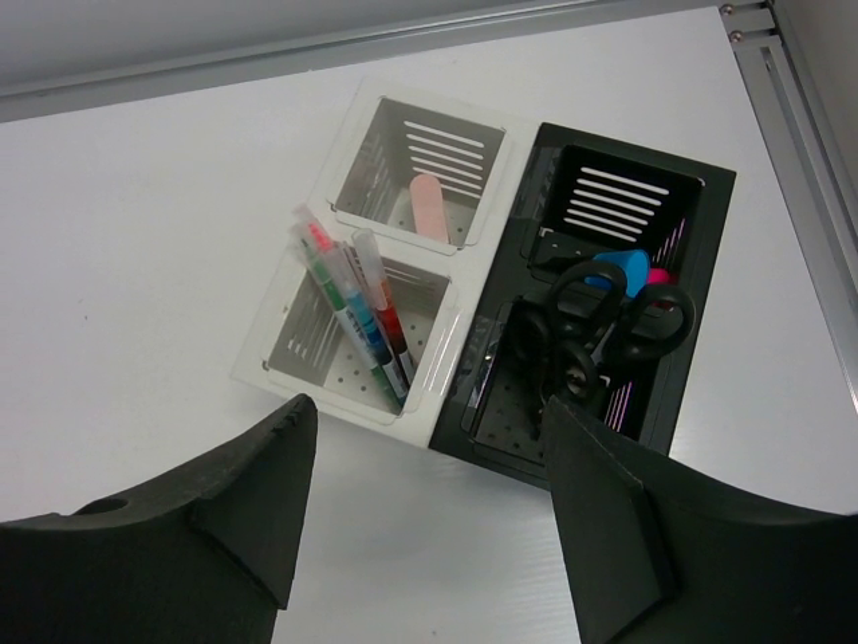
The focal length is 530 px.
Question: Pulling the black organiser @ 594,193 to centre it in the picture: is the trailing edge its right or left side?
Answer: right

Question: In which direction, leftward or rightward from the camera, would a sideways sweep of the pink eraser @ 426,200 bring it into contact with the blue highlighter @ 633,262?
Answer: rightward

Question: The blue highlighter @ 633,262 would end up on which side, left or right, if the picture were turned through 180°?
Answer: left

